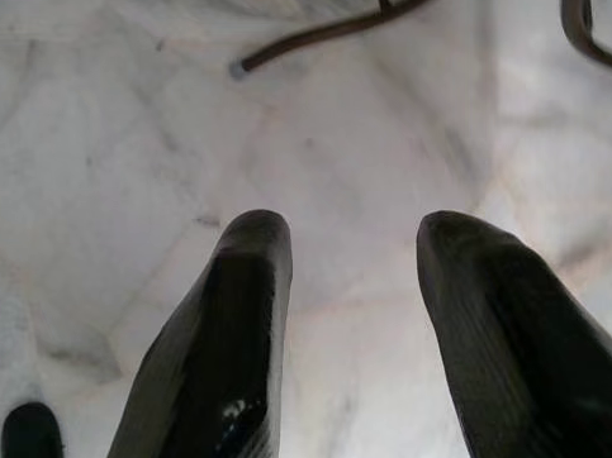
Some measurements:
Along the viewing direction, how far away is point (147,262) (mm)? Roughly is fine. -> 690 mm
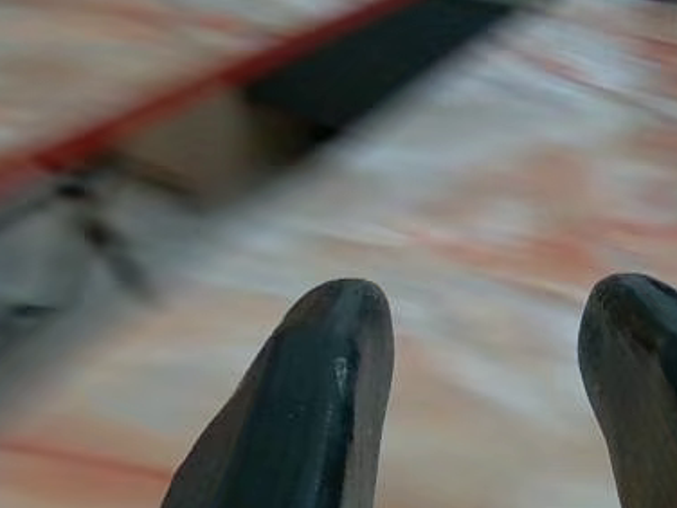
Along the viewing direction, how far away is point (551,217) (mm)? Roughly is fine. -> 335 mm
